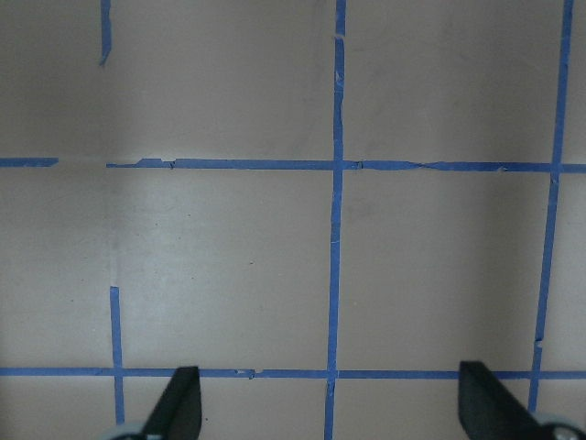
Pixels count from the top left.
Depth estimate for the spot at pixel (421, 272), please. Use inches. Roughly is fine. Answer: 19 in
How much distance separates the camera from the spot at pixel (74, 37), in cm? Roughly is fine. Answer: 44 cm
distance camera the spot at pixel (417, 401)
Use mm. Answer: 500 mm
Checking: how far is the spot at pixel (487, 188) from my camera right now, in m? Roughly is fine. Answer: 0.47 m
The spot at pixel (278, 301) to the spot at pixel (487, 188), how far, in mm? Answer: 263 mm
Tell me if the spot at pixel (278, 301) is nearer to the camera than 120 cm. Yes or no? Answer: Yes
